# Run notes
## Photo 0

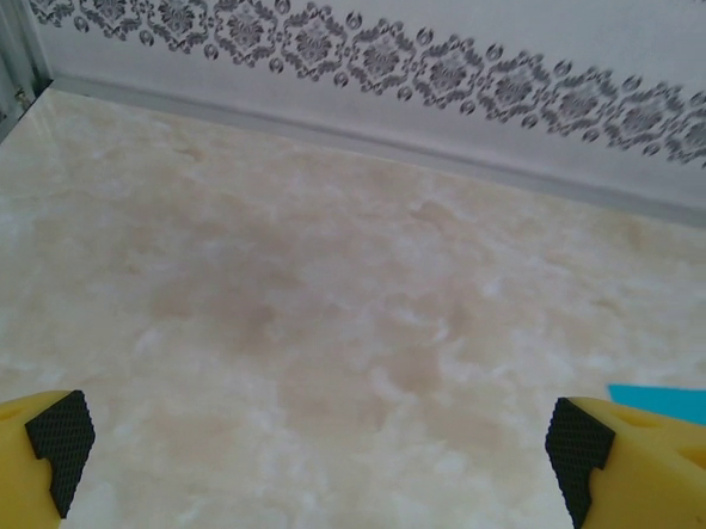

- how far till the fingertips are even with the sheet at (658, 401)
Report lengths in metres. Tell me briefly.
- 0.181 meters.
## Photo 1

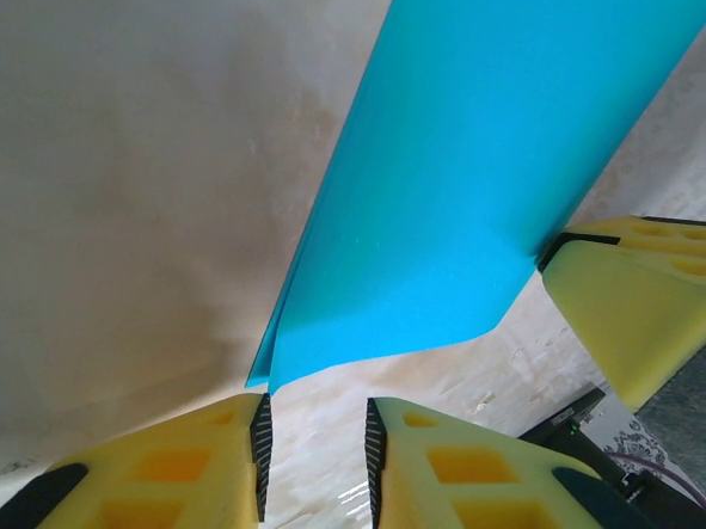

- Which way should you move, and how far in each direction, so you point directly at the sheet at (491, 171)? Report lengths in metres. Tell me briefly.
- Move 0.038 meters to the right and 0.041 meters up to align with the sheet at (491, 171).
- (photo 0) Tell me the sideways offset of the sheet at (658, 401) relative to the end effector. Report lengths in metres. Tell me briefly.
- 0.242 meters to the right, approximately.
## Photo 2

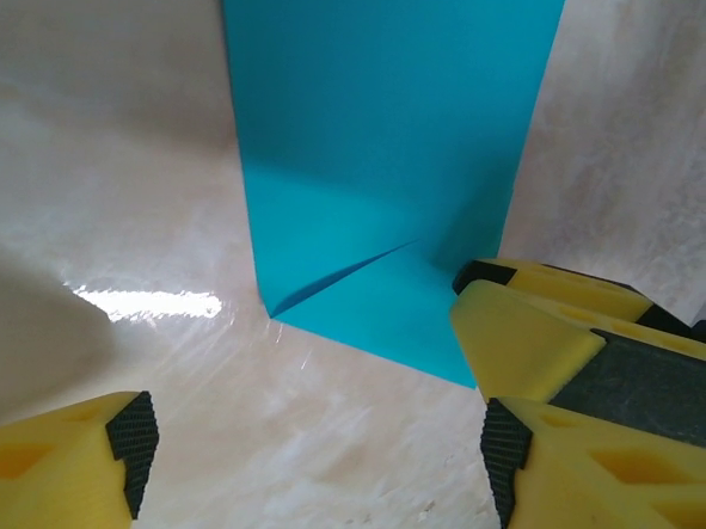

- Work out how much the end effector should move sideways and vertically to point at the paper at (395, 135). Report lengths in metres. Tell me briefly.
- That's 0.020 meters to the right and 0.044 meters up.
